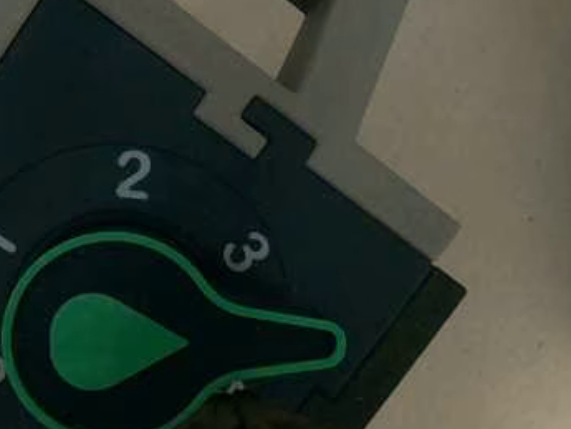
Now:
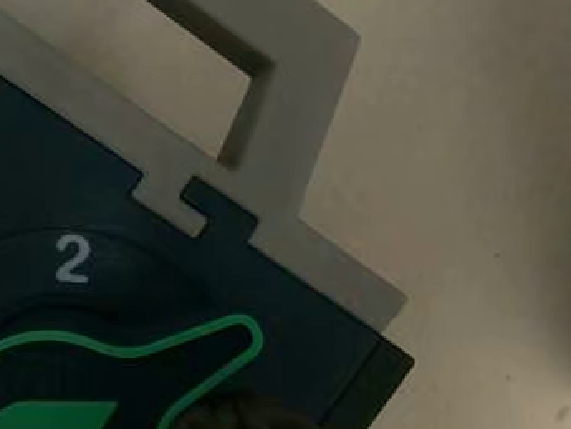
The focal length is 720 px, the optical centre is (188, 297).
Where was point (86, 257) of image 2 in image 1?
[147, 174]
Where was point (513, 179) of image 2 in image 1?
[549, 143]
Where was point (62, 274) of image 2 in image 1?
[122, 190]
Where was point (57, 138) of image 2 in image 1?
[122, 53]
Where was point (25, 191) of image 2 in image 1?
[89, 105]
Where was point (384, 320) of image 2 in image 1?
[437, 248]
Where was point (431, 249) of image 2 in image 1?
[466, 211]
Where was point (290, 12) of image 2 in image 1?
out of view
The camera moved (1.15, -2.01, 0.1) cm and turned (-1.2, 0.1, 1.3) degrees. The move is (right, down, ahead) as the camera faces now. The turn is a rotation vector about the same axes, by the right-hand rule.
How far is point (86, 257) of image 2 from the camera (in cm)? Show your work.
In image 1: (147, 174)
Lens distortion: small
With the camera's turn undone = (147, 174) rotated by (1.2, -0.1, -1.3) degrees = (143, 159)
Shift in y = 159 - 257 = -98 px
Pixels from centre = 159 - 297 = -138 px
Depth = (focal length · move down - pixels from centre · move ahead) / shift = (720 · (-2.01) - (-138) · 0.1) / (-98) = (-1447.2 - (-13.8)) / (-98) = -1433.4 / (-98) = 14.6 cm
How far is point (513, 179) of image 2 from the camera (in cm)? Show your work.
In image 1: (549, 143)
Lens distortion: small
With the camera's turn undone = (549, 143) rotated by (1.2, -0.1, -1.3) degrees = (545, 119)
Shift in y = 119 - 179 = -60 px
Pixels from centre = 119 - 297 = -178 px
Depth = (focal length · move down - pixels from centre · move ahead) / shift = (720 · (-2.01) - (-178) · 0.1) / (-60) = (-1447.2 - (-17.8)) / (-60) = -1429.4 / (-60) = 23.8 cm
